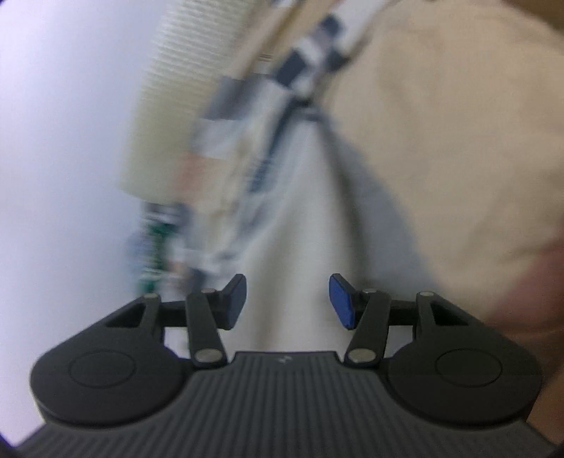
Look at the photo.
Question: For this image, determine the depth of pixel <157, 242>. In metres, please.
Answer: 1.466

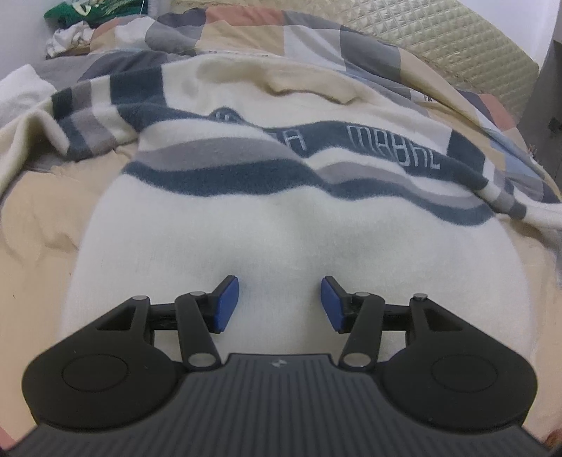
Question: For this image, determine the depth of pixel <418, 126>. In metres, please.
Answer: 0.441

